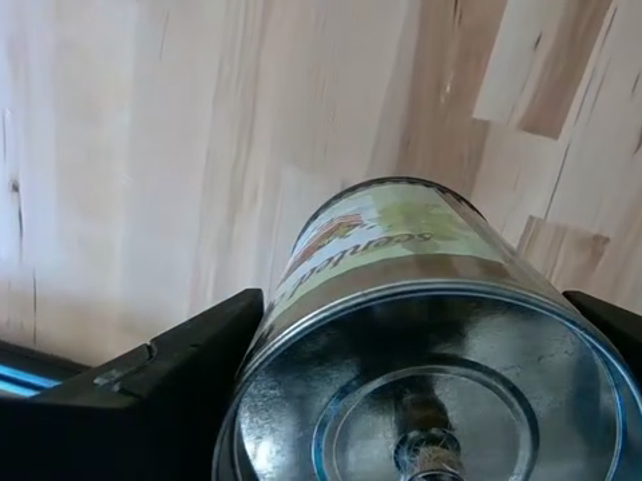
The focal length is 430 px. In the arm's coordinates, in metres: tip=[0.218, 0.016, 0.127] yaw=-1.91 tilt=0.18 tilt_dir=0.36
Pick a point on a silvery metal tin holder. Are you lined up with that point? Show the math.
Silvery metal tin holder: pixel (430, 373)
Where the gripper would land: (415, 319)
Error right in the image ≈ 0.004 m
Error up in the image ≈ 0.004 m
Image right, in the arm's axes = (cos(yaw), sin(yaw)) = (cos(-1.91), sin(-1.91)) = (-0.333, -0.943)
Image up, in the arm's axes = (-sin(yaw), cos(yaw)) = (0.943, -0.333)
Move = error right * image right + error up * image up = 0.004 * (-0.333, -0.943) + 0.004 * (0.943, -0.333) = (0.002, -0.005) m
Target = tip + move = (0.218, 0.016) + (0.002, -0.005) = (0.220, 0.011) m
Distance to move = sqrt(0.002^2 + (-0.005)^2) = 0.005 m
Lined up (within 0.02 m)? 0.005 < 0.02, so yes
